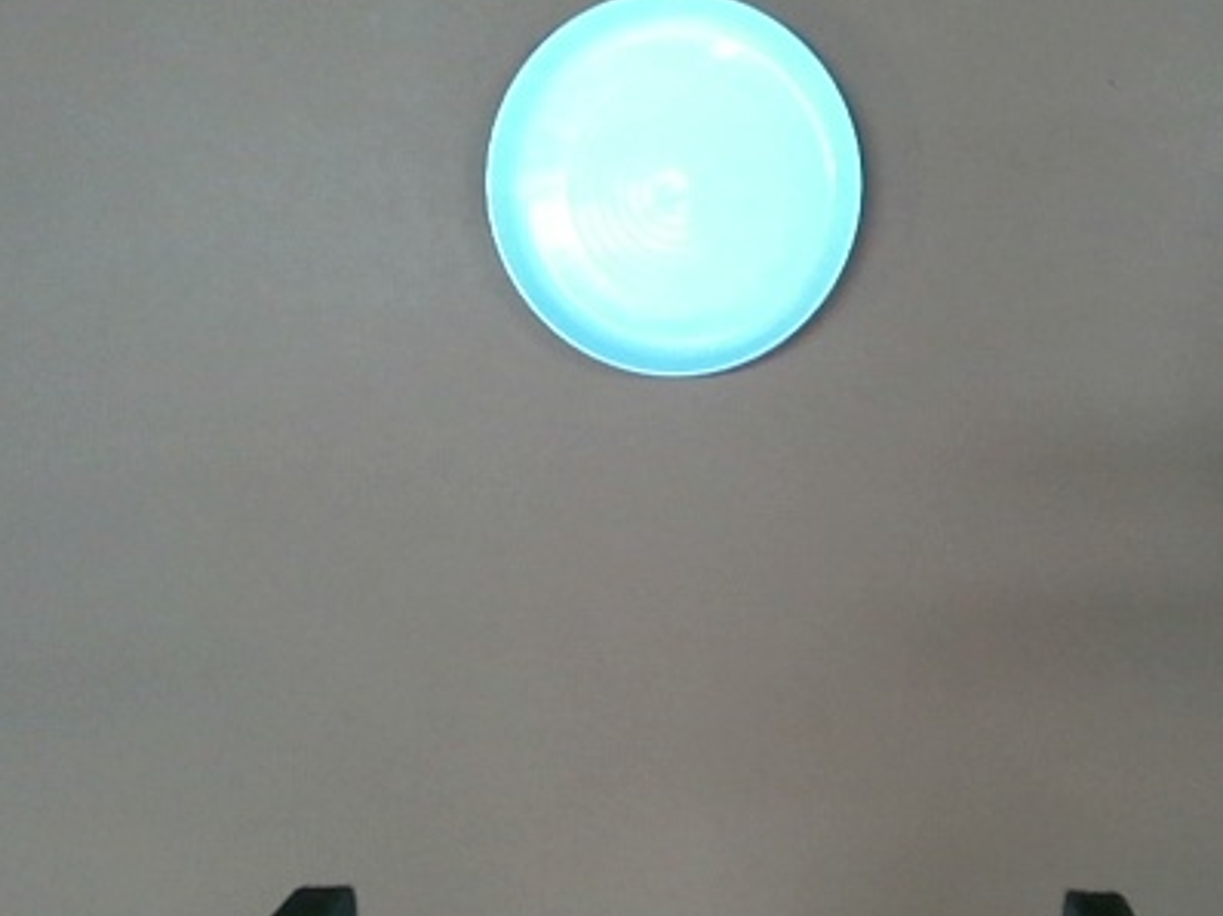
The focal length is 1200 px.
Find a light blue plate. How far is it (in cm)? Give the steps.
Position in the image: (674, 164)
Opposite edges: (487, 182), (858, 182)
Span in the image = 858 - 487 = 371 px
Actual span ~ 18.4 cm
Distance = focal length * actual span / span in the image = 1200 * 18.4 / 371 = 59.5 cm
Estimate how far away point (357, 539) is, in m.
0.64
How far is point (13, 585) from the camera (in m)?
0.65
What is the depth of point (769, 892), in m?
0.67
